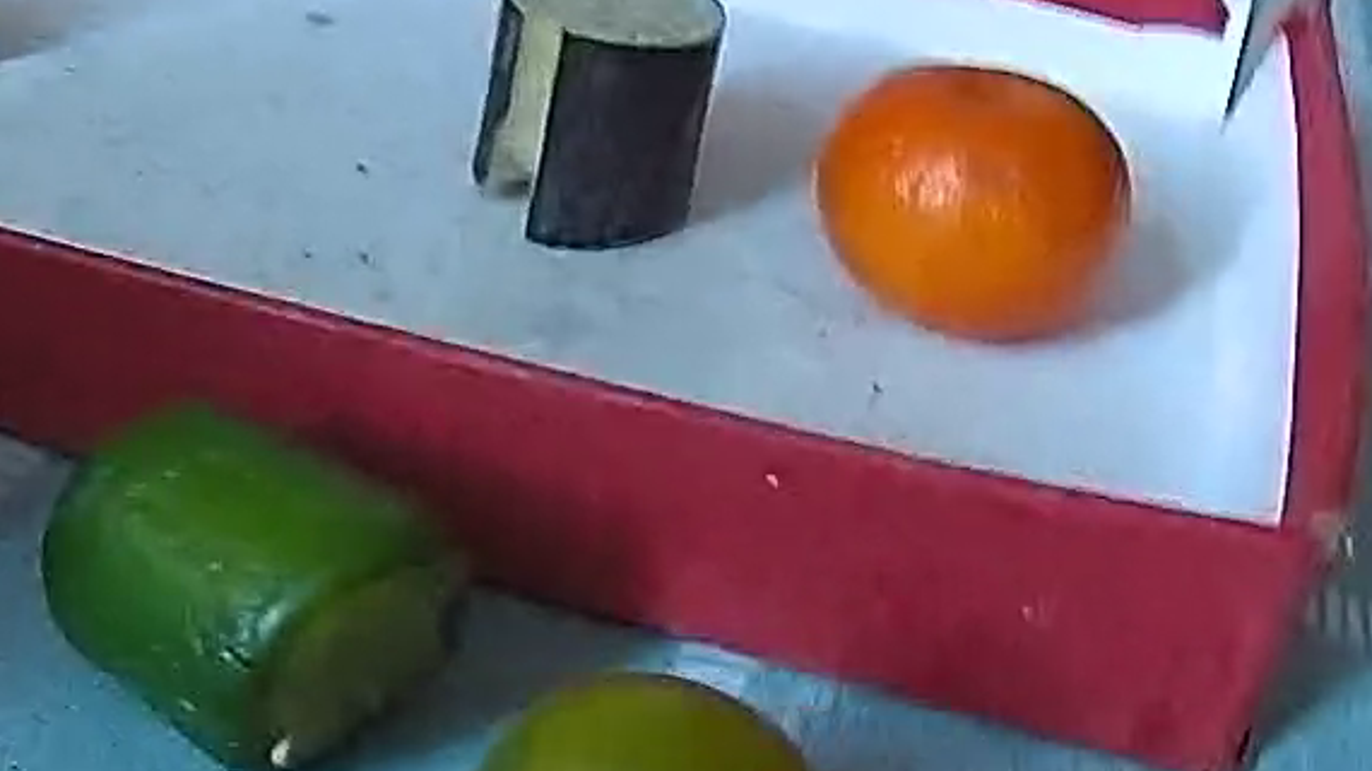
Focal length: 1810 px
What would you say the width of the small orange at 976,198 is (millimetres)? -> Roughly 43 millimetres.
Which is nearer to the camera, would you say: the small orange at 976,198 or the cut green fruit at 239,577? -> The cut green fruit.
Measured side to side, is the cut green fruit at 239,577 larger than 20 millimetres? Yes or no? -> Yes.
